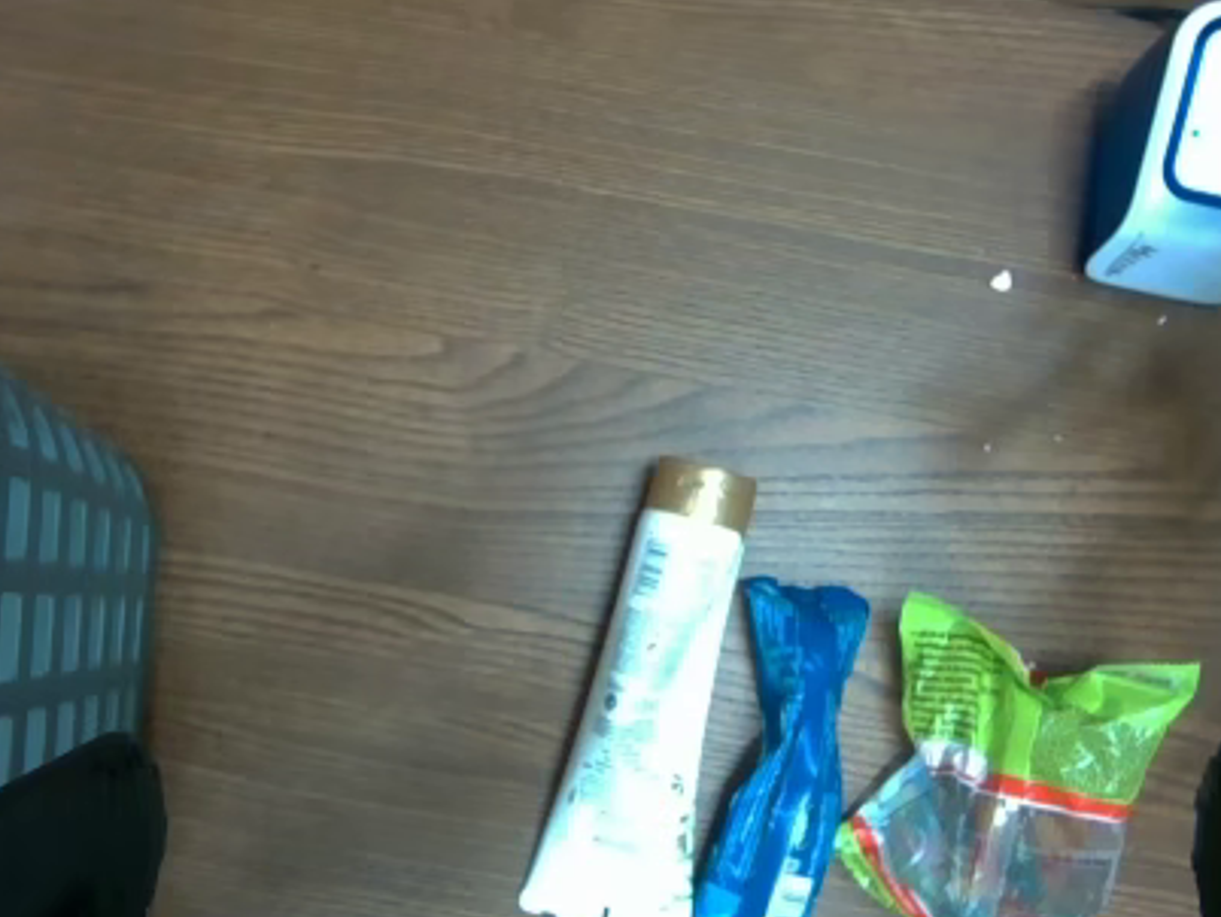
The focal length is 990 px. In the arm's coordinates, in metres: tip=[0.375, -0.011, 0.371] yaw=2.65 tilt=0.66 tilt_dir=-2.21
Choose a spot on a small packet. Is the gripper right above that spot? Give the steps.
Small packet: pixel (979, 845)
Spot straight below the gripper: (568, 666)
Gap right in the picture ≈ 0.176 m
Gap up in the picture ≈ -0.074 m
Picture right, in the arm's axes = (cos(yaw), sin(yaw)) = (cos(2.65), sin(2.65)) = (-0.882, 0.472)
Picture up, in the arm's axes = (-sin(yaw), cos(yaw)) = (-0.472, -0.882)
Move = gap right × picture right + gap up × picture up = 0.176 × (-0.882, 0.472) + (-0.074) × (-0.472, -0.882) = (-0.120, 0.148) m
New position = tip + move = (0.375, -0.011) + (-0.120, 0.148) = (0.255, 0.137) m
Length of the move = √((-0.120)² + 0.148²) = 0.191 m
Lined up (within 0.02 m)? 0.191 ≥ 0.02, so no
